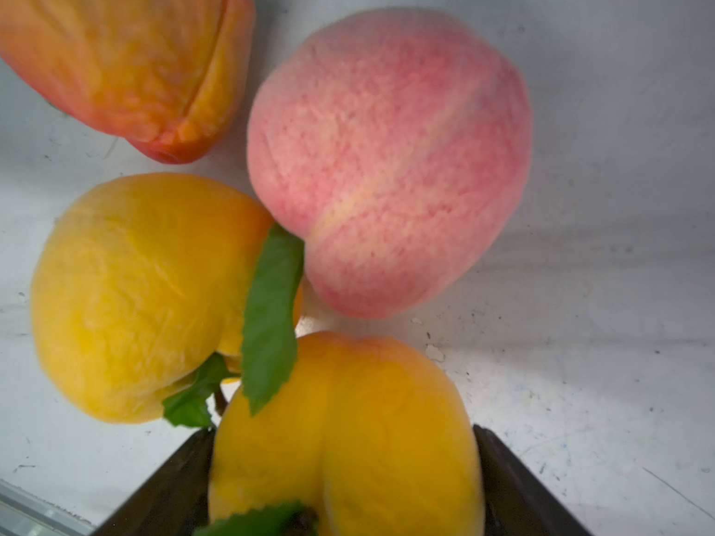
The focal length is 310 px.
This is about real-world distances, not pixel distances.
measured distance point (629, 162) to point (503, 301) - 6.2 centimeters
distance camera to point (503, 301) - 13.0 centimeters
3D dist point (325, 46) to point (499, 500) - 10.4 centimeters
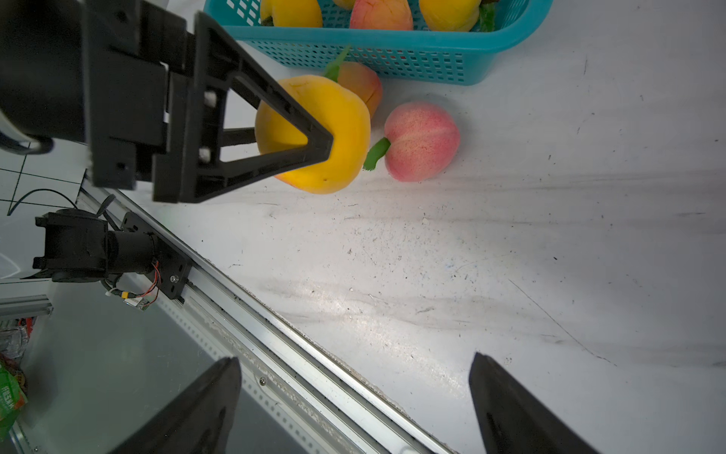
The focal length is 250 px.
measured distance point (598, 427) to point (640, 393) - 4.1 centimeters
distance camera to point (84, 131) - 11.1 centimeters
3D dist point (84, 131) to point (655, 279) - 38.7 centimeters
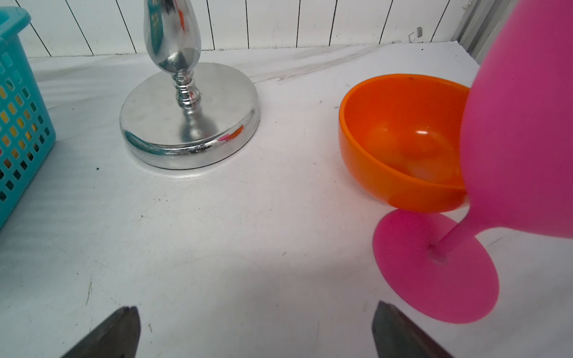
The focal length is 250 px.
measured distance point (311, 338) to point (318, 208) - 8.8 centimeters
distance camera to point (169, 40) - 18.5 centimeters
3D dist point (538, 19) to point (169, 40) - 20.4 centimeters
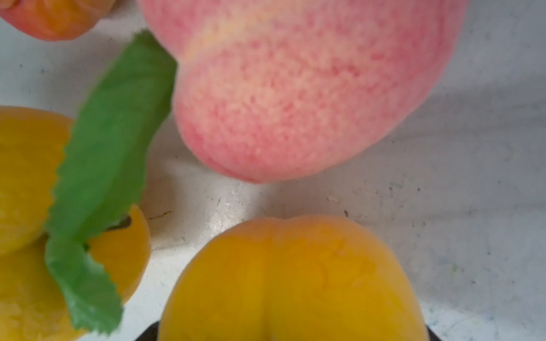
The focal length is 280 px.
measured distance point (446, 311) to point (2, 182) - 15.8 centimeters
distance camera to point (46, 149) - 9.2 centimeters
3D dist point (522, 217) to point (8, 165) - 16.9 centimeters
